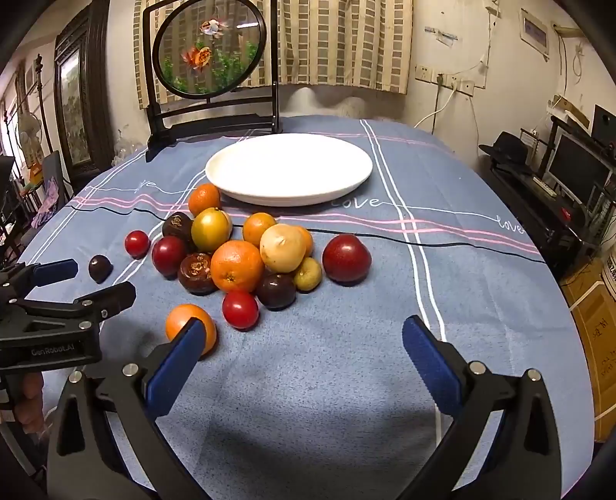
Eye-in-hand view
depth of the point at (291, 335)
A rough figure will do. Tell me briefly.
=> 17 cm or so.
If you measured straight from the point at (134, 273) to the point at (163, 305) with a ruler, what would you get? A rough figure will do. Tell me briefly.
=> ~7 cm
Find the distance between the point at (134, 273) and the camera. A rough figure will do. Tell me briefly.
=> It's about 21 cm away.
